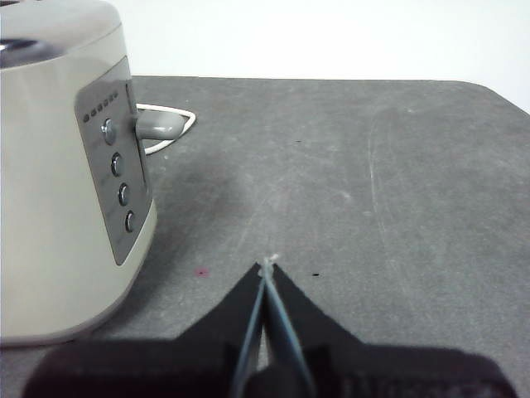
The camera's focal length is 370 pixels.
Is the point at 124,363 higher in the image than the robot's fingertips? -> No.
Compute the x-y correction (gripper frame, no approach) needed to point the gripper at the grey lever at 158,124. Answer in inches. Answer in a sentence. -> In gripper coordinates, pointing the fingers straight at the grey lever at 158,124 calls for a shift of 2.9 inches to the left and 1.1 inches up.
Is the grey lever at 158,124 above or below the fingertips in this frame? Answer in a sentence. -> In the frame, the grey lever at 158,124 is above the fingertips.
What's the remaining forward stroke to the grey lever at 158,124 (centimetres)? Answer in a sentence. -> The gripper's remaining advance to be level with the grey lever at 158,124 is 13.4 centimetres.
